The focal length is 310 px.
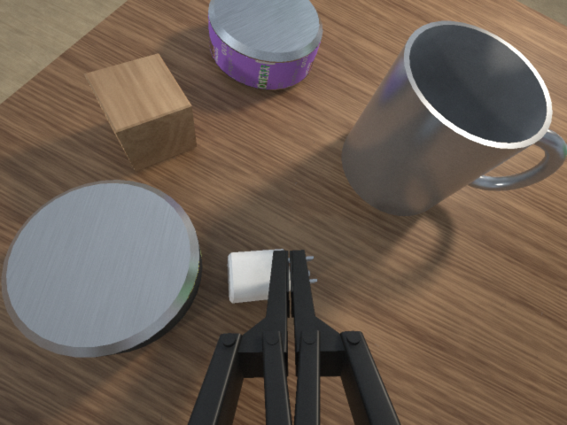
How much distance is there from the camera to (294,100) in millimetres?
246

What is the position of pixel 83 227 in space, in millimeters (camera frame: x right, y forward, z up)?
(-95, 148, -7)

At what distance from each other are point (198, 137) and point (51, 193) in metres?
0.094

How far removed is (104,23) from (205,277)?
213mm

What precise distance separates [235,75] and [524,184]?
0.212 metres

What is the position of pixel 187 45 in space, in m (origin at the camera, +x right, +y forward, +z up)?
(-0.076, 0.247, 0.132)

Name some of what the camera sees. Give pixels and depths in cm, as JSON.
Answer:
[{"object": "can", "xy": [102, 269], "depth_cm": 14.3}, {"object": "mug", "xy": [470, 94], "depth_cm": 20.5}, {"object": "cube", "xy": [144, 110], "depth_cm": 16.9}, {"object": "charger", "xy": [252, 274], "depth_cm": 15.7}]

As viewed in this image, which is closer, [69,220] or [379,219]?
[69,220]

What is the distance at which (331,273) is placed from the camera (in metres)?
0.199

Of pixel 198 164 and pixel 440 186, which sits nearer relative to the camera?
pixel 440 186

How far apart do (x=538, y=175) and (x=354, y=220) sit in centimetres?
11.4

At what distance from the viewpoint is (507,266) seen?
0.225 metres

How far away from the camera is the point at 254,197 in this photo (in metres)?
0.209

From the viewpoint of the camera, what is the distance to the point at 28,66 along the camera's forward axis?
1.123 metres

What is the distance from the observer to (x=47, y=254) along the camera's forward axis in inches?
5.54

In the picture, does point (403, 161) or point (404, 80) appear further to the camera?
point (403, 161)

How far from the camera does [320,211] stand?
21.4 cm

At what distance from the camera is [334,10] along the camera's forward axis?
0.296 metres
